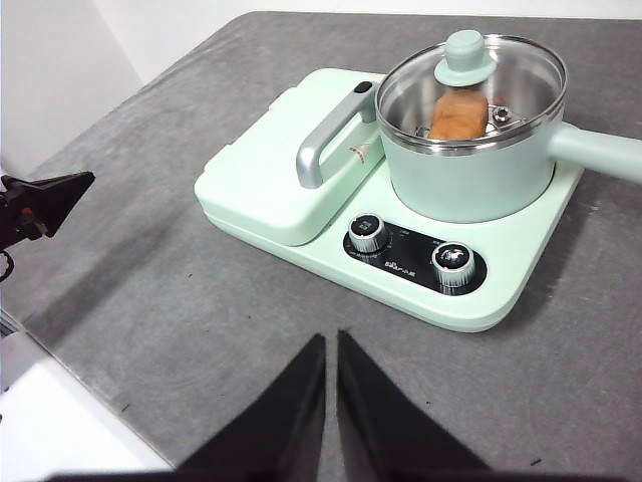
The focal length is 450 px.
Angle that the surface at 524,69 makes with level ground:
46 degrees
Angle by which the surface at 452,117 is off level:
5 degrees
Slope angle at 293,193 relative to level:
4 degrees
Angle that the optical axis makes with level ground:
46 degrees
